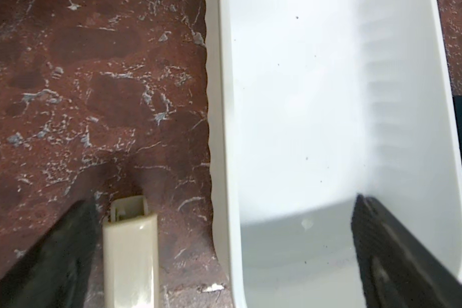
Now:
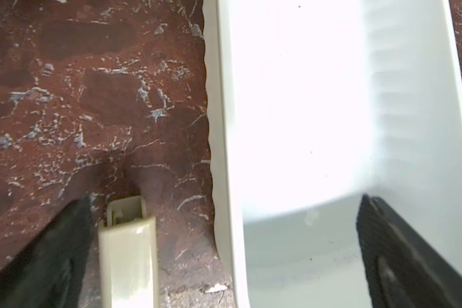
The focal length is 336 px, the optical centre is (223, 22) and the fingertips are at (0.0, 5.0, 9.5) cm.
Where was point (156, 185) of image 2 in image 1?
[157, 185]
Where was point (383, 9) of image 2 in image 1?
[376, 22]
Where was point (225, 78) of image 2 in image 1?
[225, 84]
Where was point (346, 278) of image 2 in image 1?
[339, 280]
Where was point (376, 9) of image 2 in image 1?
[370, 22]
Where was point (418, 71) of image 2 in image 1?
[410, 82]
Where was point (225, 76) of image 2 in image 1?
[226, 82]
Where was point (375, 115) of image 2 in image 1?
[368, 124]
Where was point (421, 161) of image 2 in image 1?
[413, 169]
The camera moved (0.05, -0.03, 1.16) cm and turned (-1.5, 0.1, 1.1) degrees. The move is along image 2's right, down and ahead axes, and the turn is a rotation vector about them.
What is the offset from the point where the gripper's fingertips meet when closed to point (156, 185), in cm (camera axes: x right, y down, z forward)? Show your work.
In image 1: (157, 185)
Lens distortion: small
Without the rotation = (157, 185) rotated by (1.5, -0.1, -1.1) degrees = (160, 176)
Disparity in y = 176 - 185 = -9 px, too small to triangulate
Estimated depth ≈ 20.3 cm
Right of the camera ≈ -4.0 cm
Down from the camera ≈ 9.2 cm
Offset = (right, down, depth) - fingertips = (-4.0, 9.2, 20.3) - (0.0, 5.0, 9.5) = (-4.0, 4.2, 10.8) cm
Between the fingers? no
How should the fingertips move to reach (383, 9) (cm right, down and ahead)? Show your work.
In image 1: (376, 22)
Lens distortion: small
Without the rotation = (376, 22) rotated by (1.5, -0.1, -1.1) degrees = (375, 10)
Disparity in x = 375 - 383 = -8 px, too small to triangulate
Estimated depth ≈ 26.2 cm
Right of the camera = (x - centre x) · depth / focal length = (383 - 223) · 26.2 / 336 = 12.5 cm
Down from the camera = (y - centre y) · depth / focal length = (9 - 22) · 26.2 / 336 = -1.0 cm
Offset = (right, down, depth) - fingertips = (12.5, -1.0, 26.2) - (0.0, 5.0, 9.5) = (12.5, -6.0, 16.7) cm
Between the fingers? no
